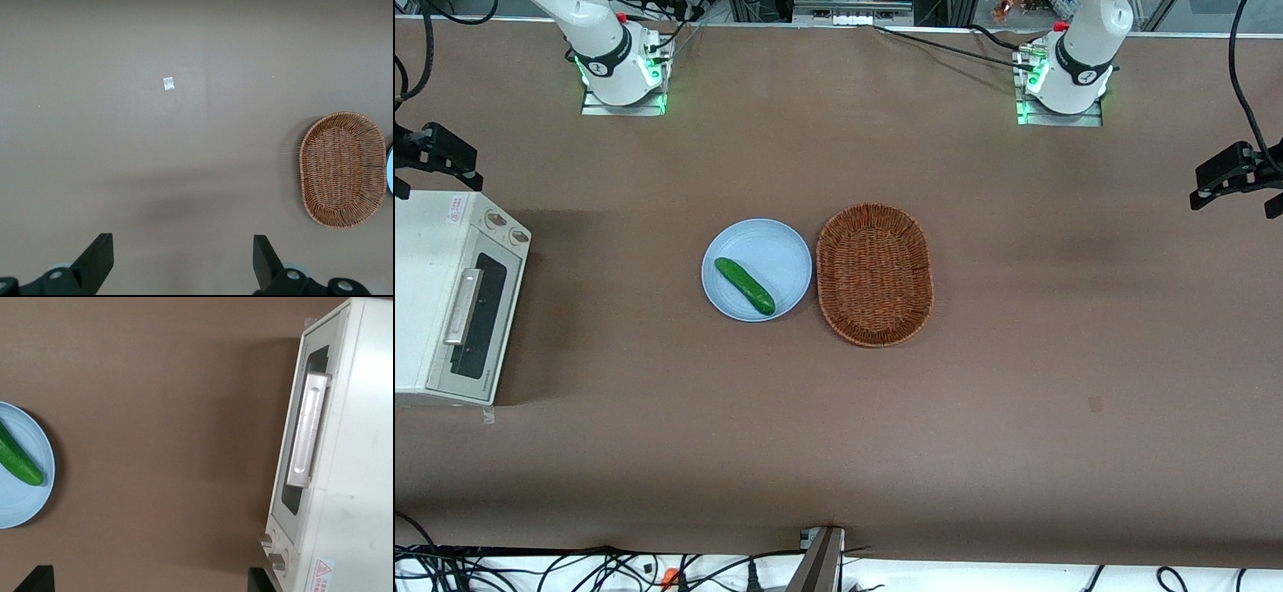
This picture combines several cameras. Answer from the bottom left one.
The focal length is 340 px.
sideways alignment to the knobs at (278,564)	139 millimetres to the right.
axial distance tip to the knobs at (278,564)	269 millimetres.
